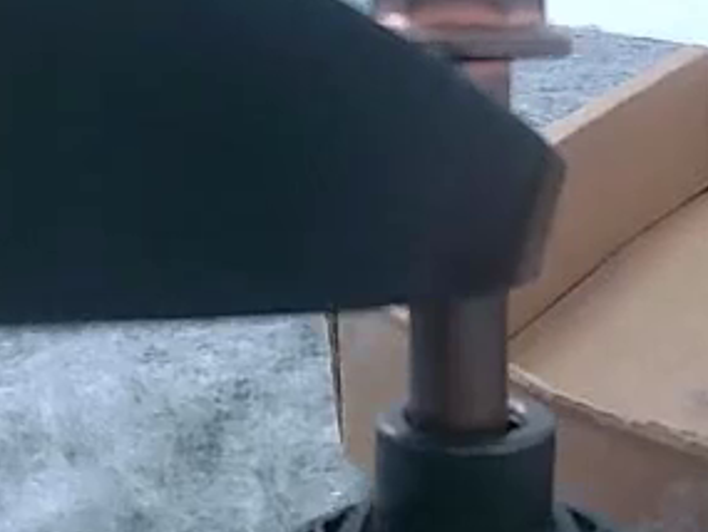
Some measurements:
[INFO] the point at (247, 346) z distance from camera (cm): 25.5
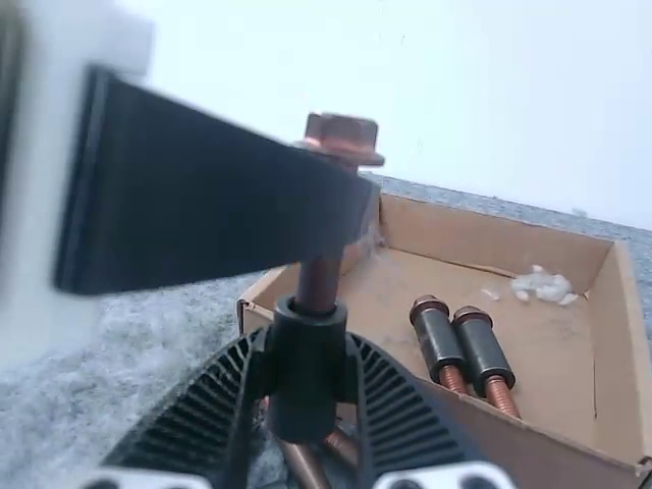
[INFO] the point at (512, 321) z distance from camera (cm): 24.3
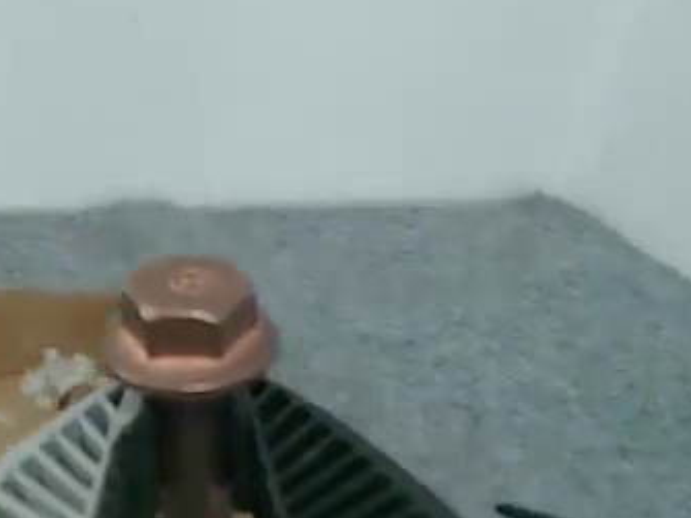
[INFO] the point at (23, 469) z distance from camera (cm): 9.8
